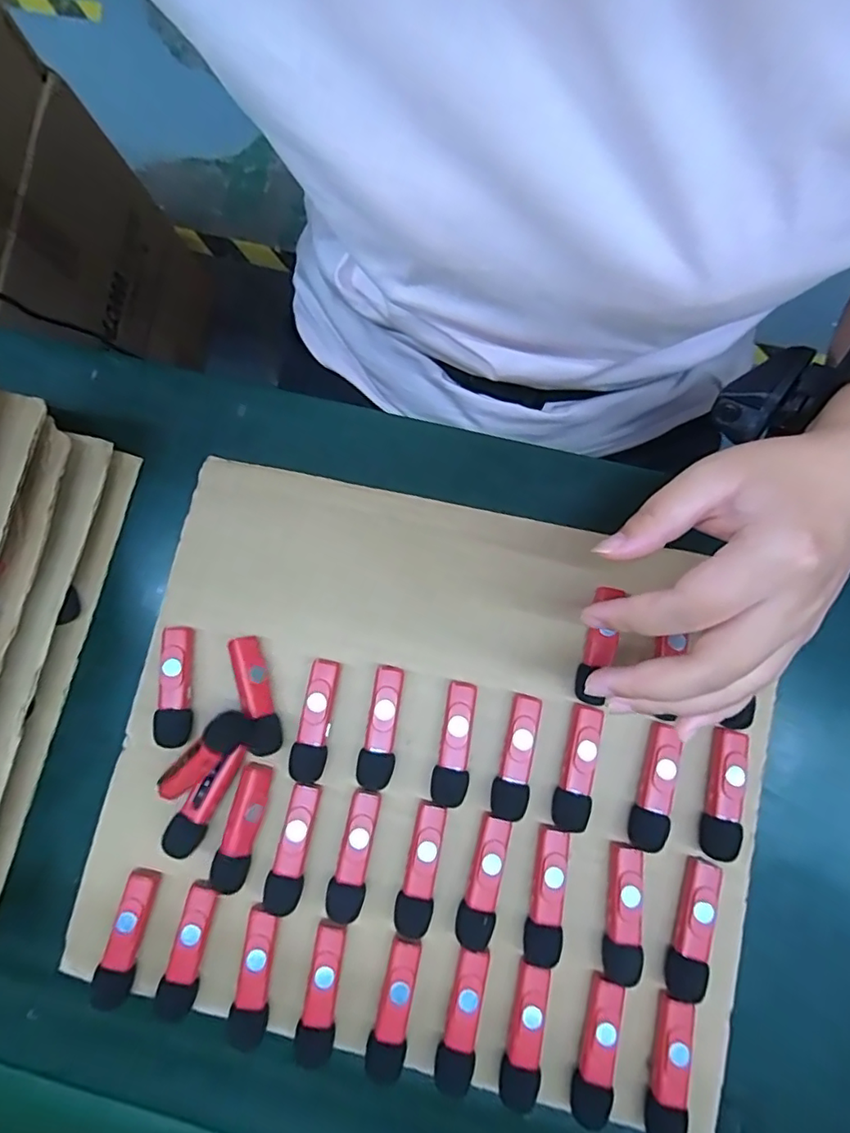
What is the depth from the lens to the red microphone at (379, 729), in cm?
31.8
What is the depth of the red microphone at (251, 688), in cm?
31.6
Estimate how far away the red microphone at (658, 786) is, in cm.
30.4
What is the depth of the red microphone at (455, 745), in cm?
31.5
